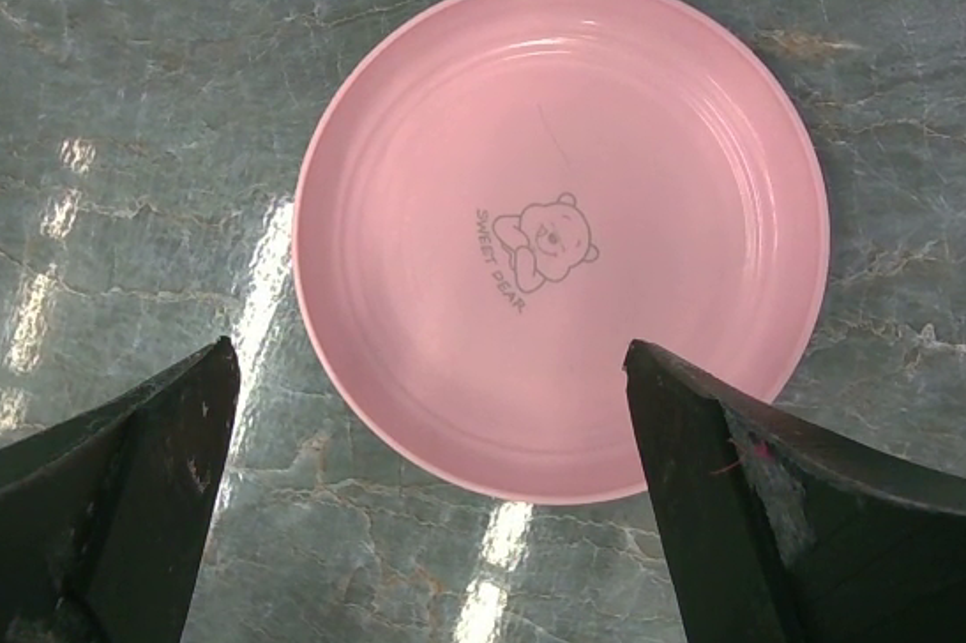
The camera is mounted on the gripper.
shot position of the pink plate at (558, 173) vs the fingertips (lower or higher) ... higher
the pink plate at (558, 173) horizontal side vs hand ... right
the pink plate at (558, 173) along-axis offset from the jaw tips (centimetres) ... 13.0
